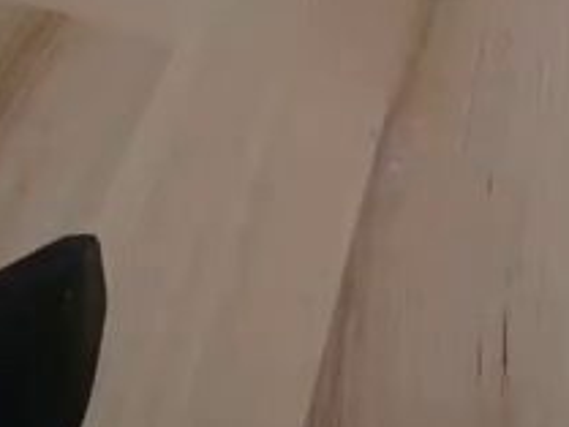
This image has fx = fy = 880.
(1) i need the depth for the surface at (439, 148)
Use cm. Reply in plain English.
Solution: By my estimate, the surface at (439, 148) is 18.3 cm from the camera.
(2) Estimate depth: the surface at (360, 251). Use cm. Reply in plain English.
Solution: In this image, the depth of the surface at (360, 251) is roughly 17.1 cm.
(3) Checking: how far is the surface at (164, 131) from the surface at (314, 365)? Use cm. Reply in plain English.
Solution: A string stretched from the surface at (164, 131) to the surface at (314, 365) would measure 5.7 cm.
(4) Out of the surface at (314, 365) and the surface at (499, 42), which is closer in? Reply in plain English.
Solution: Of the two, the surface at (314, 365) and the surface at (499, 42), the one nearest the camera is the surface at (314, 365).
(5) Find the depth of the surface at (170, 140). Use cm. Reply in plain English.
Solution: The depth of the surface at (170, 140) is 18.0 cm.
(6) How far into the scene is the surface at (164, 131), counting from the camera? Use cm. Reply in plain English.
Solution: The distance from the camera to the surface at (164, 131) is 18.0 cm.
